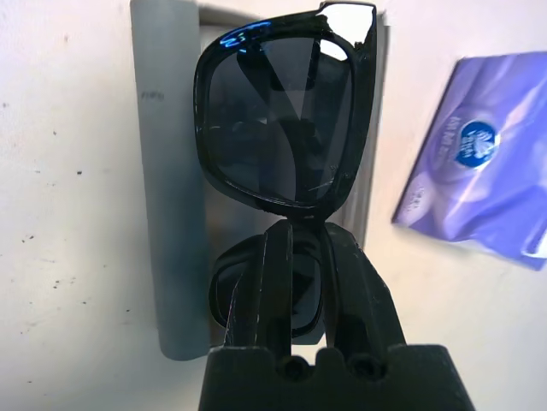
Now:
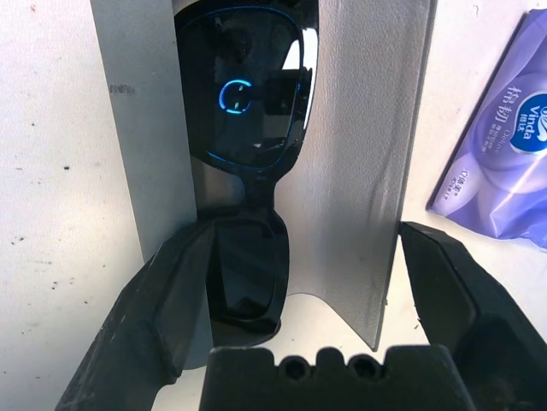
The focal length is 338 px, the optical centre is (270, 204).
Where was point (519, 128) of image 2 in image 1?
[461, 148]
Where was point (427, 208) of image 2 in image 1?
[392, 221]
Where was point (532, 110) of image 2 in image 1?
[470, 133]
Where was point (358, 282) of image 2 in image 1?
hidden
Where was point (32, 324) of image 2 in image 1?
[31, 324]
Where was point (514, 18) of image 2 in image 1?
[451, 63]
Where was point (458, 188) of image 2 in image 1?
[417, 202]
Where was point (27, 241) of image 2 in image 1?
[36, 239]
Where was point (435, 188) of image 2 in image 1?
[398, 203]
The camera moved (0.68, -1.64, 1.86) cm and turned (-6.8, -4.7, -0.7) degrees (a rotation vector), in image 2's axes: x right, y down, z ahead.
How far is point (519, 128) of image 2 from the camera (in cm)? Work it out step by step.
Same point in image 1: (461, 148)
Lens distortion: small
Corrected for the turn = (461, 148) rotated by (6.8, 4.7, 0.7) degrees = (507, 104)
Shift in y = 104 - 128 = -24 px
Pixels from centre = 104 - 204 = -100 px
Depth = (focal length · move down - pixels from centre · move ahead) / shift = (338 · (-1.64) - (-100) · 1.86) / (-24) = (-554.32 - (-186)) / (-24) = -368.32 / (-24) = 15.3 cm
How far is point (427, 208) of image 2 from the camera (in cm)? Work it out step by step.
Same point in image 1: (392, 221)
Lens distortion: small
Corrected for the turn = (392, 221) rotated by (6.8, 4.7, 0.7) degrees = (425, 182)
Shift in y = 182 - 208 = -26 px
Pixels from centre = 182 - 204 = -22 px
Depth = (focal length · move down - pixels from centre · move ahead) / shift = (338 · (-1.64) - (-22) · 1.86) / (-26) = (-554.32 - (-40.92)) / (-26) = -513.4 / (-26) = 19.7 cm
